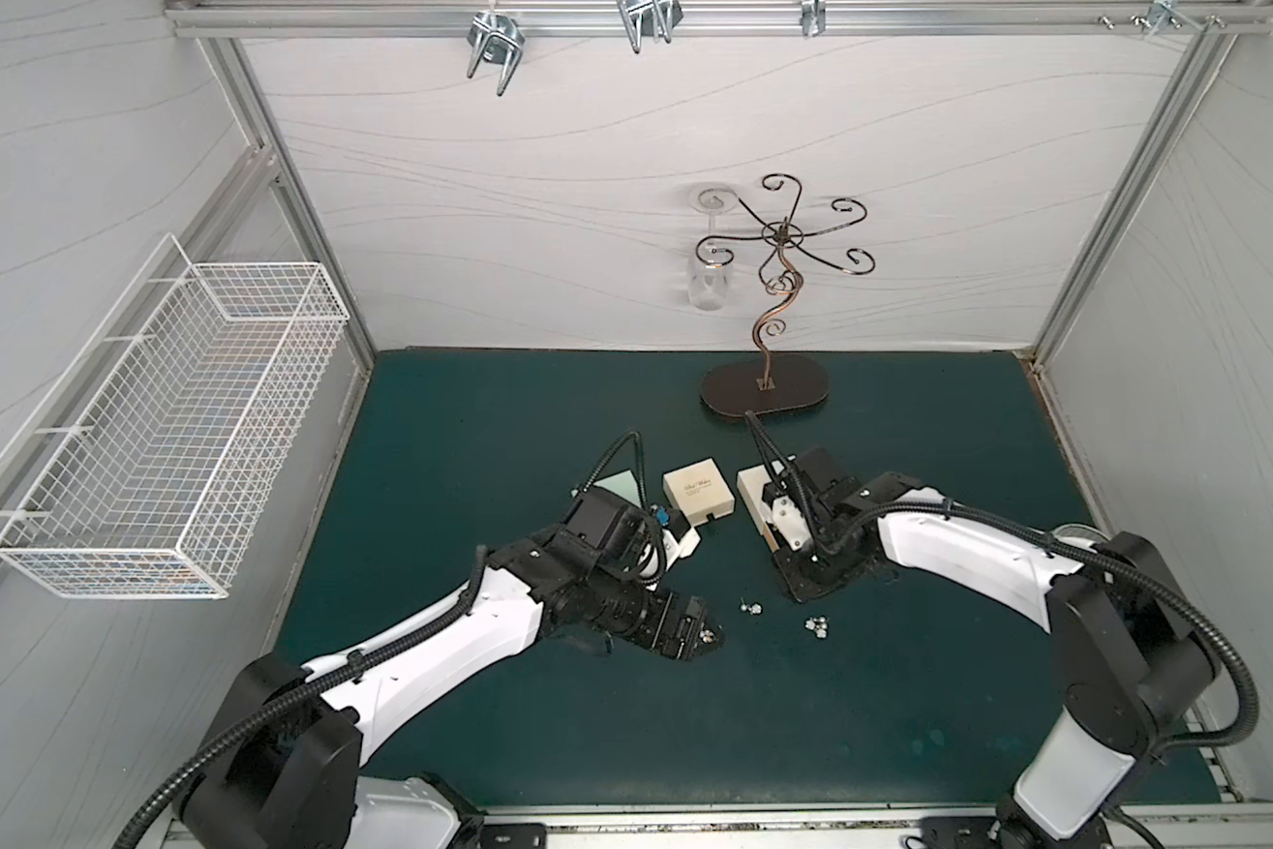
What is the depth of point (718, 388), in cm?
118.0
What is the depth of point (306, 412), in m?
0.734
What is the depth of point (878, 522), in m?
0.649
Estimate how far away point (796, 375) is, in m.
1.191
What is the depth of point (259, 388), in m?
0.655
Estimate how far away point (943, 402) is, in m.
1.187
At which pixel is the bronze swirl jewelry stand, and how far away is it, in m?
(785, 261), 0.988 m
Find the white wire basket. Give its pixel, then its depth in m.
(240, 356), 0.790 m
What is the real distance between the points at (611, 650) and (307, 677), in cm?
32.2
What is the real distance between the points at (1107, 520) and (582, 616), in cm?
87.2
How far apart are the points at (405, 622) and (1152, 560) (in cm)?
53.4
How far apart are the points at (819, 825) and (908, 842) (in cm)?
9.4
